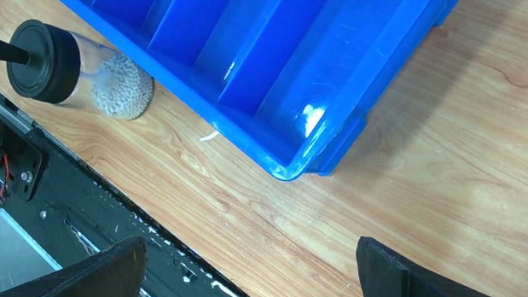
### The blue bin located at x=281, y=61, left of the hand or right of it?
Right

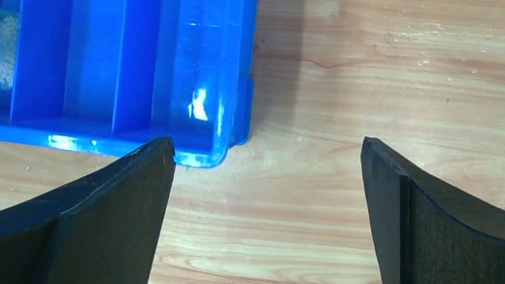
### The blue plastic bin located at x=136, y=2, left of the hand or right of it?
Left

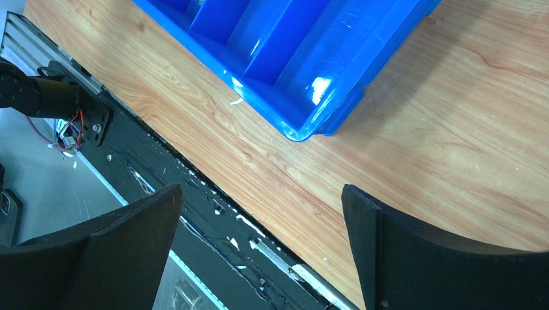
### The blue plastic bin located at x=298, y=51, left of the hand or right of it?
Right

